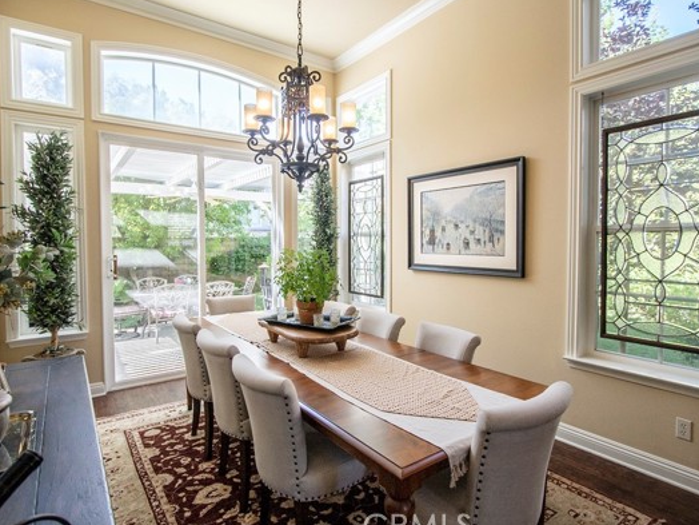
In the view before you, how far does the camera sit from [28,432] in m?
1.48

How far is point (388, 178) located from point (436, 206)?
2.78 ft

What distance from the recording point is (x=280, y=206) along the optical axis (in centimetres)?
515

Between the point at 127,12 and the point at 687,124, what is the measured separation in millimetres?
4870

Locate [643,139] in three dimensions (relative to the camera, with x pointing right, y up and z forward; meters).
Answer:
(1.91, 0.80, 2.53)

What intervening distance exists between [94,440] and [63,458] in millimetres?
145

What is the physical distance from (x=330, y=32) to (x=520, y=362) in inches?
159

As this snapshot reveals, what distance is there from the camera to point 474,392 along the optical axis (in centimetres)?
186

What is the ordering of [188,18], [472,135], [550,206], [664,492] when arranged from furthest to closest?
[188,18] > [472,135] > [550,206] > [664,492]

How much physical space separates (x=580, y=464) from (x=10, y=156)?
5.10 metres

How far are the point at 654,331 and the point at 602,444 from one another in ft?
2.77

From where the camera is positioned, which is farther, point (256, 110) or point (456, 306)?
point (456, 306)

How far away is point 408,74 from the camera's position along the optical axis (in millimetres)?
4249

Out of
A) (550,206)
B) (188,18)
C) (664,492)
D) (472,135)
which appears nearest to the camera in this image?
(664,492)

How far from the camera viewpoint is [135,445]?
297cm

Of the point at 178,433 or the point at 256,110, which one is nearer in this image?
the point at 256,110

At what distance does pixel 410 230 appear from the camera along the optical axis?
4.23 meters

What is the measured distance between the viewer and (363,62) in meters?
4.93

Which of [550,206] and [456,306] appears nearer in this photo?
[550,206]

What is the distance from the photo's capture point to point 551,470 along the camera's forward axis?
2571mm

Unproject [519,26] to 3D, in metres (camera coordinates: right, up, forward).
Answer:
(1.35, 1.88, 3.13)

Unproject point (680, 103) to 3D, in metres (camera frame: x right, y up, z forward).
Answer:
(2.03, 0.97, 2.39)

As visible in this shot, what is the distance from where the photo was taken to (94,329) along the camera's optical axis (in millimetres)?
3981
